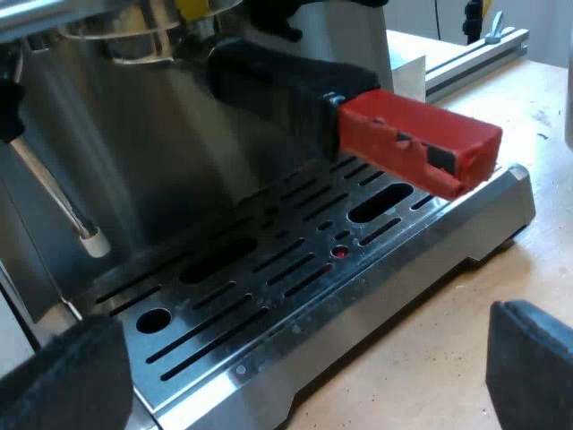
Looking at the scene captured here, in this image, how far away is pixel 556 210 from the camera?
0.431 metres

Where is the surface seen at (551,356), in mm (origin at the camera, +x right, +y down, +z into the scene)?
(43, 21, 91)

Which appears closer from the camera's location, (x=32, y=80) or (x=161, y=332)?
(x=32, y=80)

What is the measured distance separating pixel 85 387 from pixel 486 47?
66.2 cm

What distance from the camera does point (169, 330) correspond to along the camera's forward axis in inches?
11.62

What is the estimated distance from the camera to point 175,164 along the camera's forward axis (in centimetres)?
33.9

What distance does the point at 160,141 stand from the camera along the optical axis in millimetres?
326

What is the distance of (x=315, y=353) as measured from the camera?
29.3 cm

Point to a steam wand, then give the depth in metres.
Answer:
[63, 202], 0.298 metres

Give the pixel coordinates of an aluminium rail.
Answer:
(474, 54)

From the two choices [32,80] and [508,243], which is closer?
[32,80]

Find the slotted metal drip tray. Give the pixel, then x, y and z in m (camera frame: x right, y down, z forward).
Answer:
[295,269], at (0.001, 0.024, 0.324)

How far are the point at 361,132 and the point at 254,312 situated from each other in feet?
0.526

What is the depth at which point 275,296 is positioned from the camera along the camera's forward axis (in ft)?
1.005

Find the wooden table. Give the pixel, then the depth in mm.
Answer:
(448,358), 326 mm

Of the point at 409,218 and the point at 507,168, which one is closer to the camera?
the point at 409,218

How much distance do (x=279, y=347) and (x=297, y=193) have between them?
0.142 meters

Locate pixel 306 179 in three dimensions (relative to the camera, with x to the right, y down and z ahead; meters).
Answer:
(0.010, -0.037, 0.408)

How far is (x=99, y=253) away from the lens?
1.056ft

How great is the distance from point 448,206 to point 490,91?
12.84 inches

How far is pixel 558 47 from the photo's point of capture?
4.449 ft
